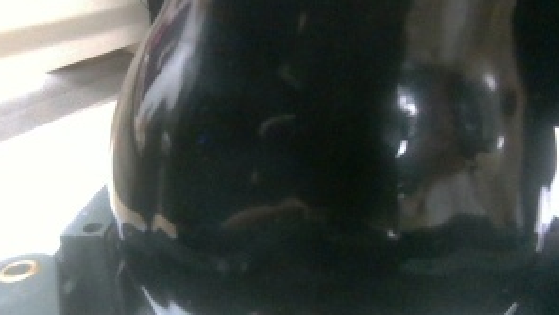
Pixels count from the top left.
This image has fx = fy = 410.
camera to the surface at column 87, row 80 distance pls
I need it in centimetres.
approximately 176.6 cm

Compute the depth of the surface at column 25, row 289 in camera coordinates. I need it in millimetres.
approximately 61 mm

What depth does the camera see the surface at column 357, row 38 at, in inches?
approximately 1.8 in

